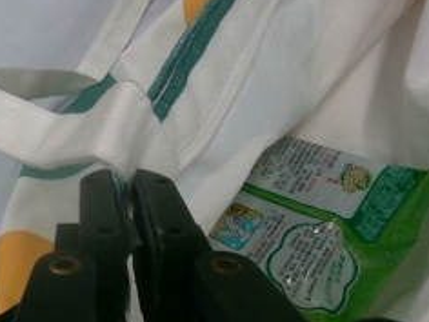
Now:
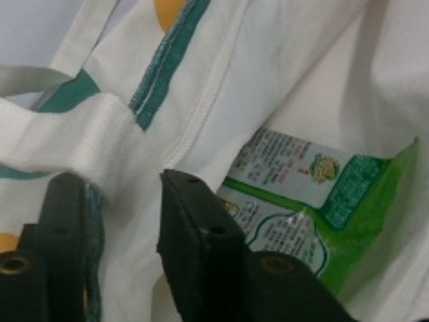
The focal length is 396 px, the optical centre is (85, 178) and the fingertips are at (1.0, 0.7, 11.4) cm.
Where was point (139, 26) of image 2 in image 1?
[167, 32]
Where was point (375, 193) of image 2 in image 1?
[409, 205]
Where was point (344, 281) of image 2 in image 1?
[376, 293]
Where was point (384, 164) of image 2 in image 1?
[420, 175]
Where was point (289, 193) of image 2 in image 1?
[317, 203]
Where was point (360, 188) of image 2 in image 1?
[394, 199]
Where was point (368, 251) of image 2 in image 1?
[401, 264]
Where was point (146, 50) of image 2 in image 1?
[169, 49]
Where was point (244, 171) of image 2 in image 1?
[269, 180]
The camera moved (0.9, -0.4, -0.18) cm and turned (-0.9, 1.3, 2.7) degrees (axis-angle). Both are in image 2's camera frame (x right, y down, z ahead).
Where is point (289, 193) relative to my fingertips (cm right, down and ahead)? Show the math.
Match in image 1: (317, 203)
Lens distortion: small
Corrected for the turn = (317, 203) rotated by (0.9, -1.3, -2.7) degrees = (306, 186)
Parallax in x = 306 - 289 = 17 px
Pixels from centre = 306 - 85 = 221 px
Depth = (focal length * move right - pixels from centre * move ahead) / parallax = (396 * 0.9 - 221 * (-0.18)) / 17 = (356.4 - (-39.78)) / 17 = 396.18 / 17 = 23.3 cm
Right of the camera = (x - centre x) * depth / focal length = (289 - 85) * 23.3 / 396 = 12.0 cm
Down from the camera = (y - centre y) * depth / focal length = (193 - 178) * 23.3 / 396 = 0.9 cm
From the fingertips = (right, down, depth) - fingertips = (12.0, 0.9, 23.3) - (1.0, 0.7, 11.4) = (11.0, 0.2, 11.9) cm
Between the fingers? no
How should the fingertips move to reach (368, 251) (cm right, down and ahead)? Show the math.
Match in image 1: (401, 264)
Lens distortion: small, but the point shifts too little to triangulate reliably
Estimated depth ~ 21.0 cm
Right of the camera = (x - centre x) * depth / focal length = (368 - 85) * 21.0 / 396 = 15.0 cm
Down from the camera = (y - centre y) * depth / focal length = (251 - 178) * 21.0 / 396 = 3.9 cm
From the fingertips = (right, down, depth) - fingertips = (15.0, 3.9, 21.0) - (1.0, 0.7, 11.4) = (14.0, 3.2, 9.6) cm
Between the fingers? no
